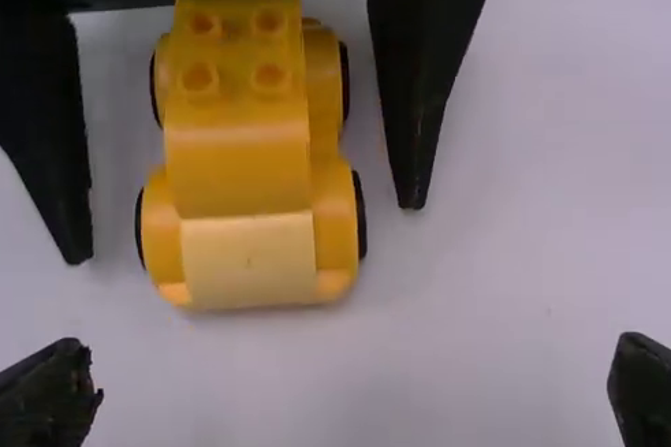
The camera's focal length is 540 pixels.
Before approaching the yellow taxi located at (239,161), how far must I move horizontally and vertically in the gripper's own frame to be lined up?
Left 0.026 m and up 0.021 m
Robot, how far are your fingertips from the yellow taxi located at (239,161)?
Around 0.053 m
